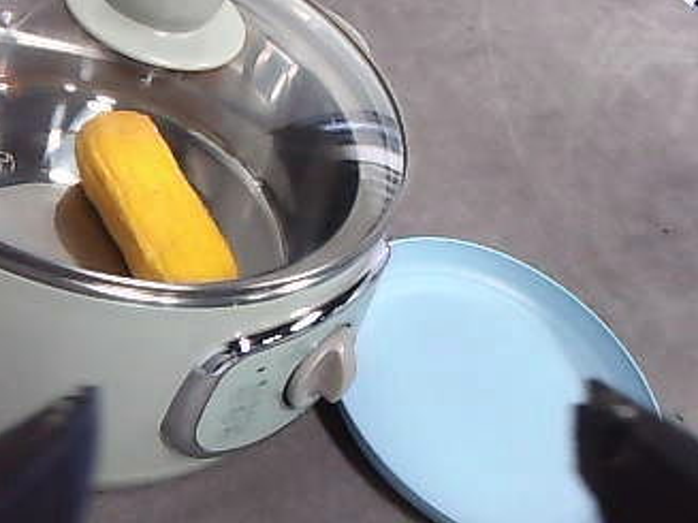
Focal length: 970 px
Prompt: Horizontal alignment with the wide light-blue plate seen at 479,355 requires moving which way, left or right?
Response: right

Prompt: Robot, how far forward along the gripper's pointing direction is the knob seen at 321,376 from your fingertips? (in centimeters) A rough figure will do.
Response: 22 cm

Prompt: Report the distance the wide light-blue plate seen at 479,355 lies ahead of the fingertips along the gripper's heading. (in centimeters) A rough figure will do.
Response: 37 cm

